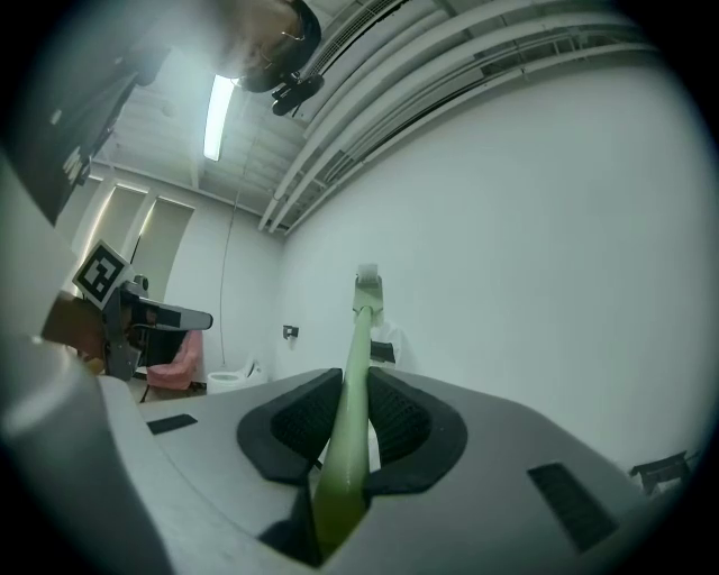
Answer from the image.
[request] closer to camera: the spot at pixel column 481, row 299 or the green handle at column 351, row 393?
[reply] green handle at column 351, row 393
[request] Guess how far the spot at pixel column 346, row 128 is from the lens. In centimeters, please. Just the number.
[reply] 103.1
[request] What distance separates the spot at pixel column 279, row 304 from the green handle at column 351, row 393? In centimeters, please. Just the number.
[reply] 241.3
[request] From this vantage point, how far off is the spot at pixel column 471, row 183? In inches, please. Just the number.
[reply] 25.3
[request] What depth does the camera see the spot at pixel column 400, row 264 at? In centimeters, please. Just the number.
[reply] 86.3
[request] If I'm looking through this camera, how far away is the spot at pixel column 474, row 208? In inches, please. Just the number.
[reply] 24.3
